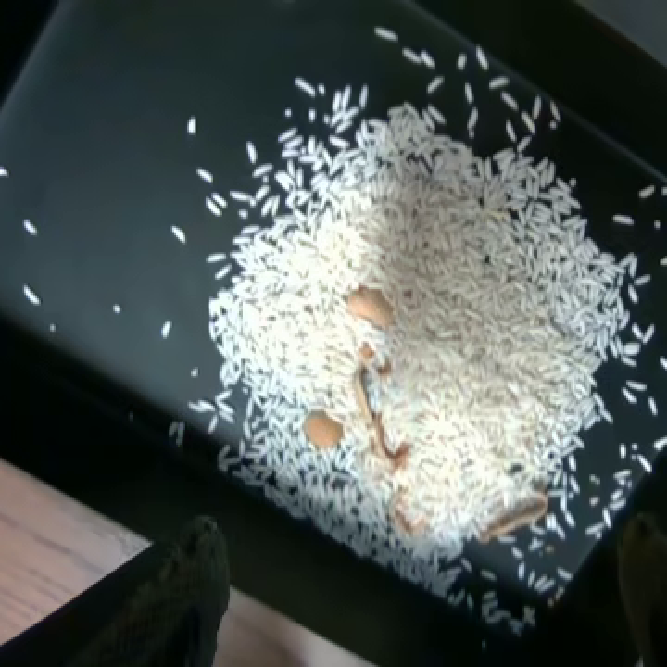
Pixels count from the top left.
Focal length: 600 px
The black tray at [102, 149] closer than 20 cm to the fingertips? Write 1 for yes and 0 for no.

1

